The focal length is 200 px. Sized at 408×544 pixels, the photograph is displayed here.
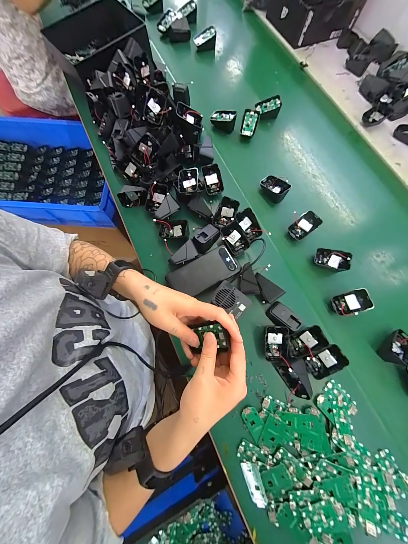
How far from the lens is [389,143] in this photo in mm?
581

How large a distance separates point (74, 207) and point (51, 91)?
624 millimetres

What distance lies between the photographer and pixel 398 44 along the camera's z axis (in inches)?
25.30

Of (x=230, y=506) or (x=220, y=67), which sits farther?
(x=220, y=67)

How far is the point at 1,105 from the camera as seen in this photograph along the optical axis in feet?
3.565

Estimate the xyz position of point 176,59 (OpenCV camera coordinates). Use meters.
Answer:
(-0.097, -0.753, 0.723)

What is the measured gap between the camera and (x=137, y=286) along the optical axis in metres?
0.288

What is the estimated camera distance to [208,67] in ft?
2.370

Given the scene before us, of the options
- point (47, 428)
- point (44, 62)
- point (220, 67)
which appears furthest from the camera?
point (44, 62)

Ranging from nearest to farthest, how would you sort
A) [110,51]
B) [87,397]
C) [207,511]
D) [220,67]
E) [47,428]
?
[47,428], [87,397], [207,511], [110,51], [220,67]

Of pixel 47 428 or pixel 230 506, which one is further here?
pixel 230 506

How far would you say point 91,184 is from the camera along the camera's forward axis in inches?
34.73

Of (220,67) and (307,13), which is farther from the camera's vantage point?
(220,67)

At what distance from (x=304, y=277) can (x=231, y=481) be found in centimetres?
42.2

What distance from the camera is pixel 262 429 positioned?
0.373m

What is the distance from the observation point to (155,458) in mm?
254

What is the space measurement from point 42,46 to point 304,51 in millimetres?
959

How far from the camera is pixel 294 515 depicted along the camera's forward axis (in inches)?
13.05

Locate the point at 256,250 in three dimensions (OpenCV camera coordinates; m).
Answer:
(0.120, -0.050, 0.465)

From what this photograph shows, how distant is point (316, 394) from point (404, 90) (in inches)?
34.42

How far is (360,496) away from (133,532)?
43.8 cm

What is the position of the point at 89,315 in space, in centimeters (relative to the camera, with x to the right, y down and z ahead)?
(-15.6, 5.9, 27.7)

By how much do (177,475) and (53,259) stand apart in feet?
1.885
